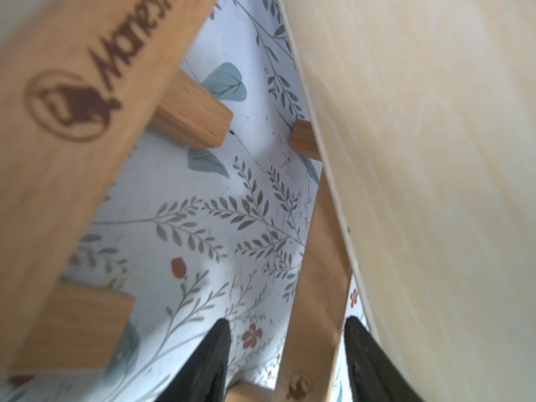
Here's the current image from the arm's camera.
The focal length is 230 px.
Q1. distance camera the wooden strip @ (61, 98)
A1. around 49 mm

Q2. Operator question: is the wooden strip @ (61, 98) to the gripper's left in this view?
A2. yes

